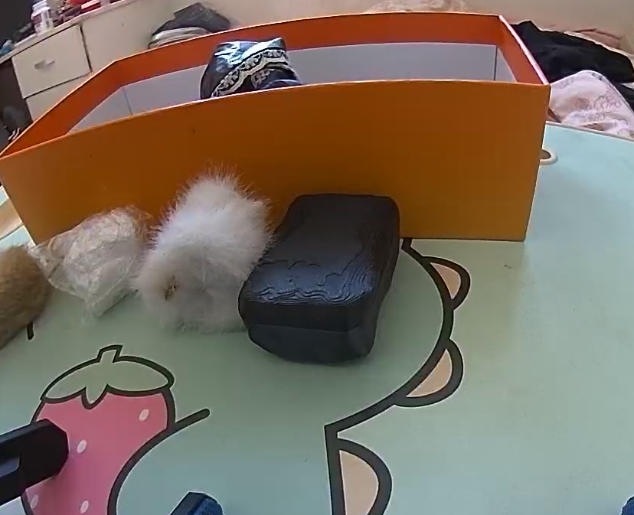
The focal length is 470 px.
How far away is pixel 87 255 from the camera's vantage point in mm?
181

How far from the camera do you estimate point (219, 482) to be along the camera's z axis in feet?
0.411

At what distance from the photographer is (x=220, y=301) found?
15.9cm

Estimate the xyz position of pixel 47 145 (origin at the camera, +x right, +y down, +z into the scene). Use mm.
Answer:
(-121, -55, 181)

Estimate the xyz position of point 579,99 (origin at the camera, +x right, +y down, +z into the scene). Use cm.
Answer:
(31.9, -22.3, 51.8)

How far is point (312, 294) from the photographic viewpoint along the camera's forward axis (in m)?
0.138

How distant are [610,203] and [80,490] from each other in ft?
0.837

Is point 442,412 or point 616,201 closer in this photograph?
point 442,412

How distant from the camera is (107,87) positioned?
28.0cm

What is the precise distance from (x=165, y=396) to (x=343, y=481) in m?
0.071

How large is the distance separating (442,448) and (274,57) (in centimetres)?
18.4

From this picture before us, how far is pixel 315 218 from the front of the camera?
0.549 feet

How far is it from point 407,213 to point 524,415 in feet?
0.303

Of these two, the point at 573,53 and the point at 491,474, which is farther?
the point at 573,53

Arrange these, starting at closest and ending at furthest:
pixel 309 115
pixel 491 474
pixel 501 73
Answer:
1. pixel 491 474
2. pixel 309 115
3. pixel 501 73

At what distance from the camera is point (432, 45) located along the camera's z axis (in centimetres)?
24.8

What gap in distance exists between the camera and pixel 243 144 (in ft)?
0.566

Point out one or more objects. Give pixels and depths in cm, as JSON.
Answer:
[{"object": "table", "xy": [576, 387], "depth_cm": 12.6}]
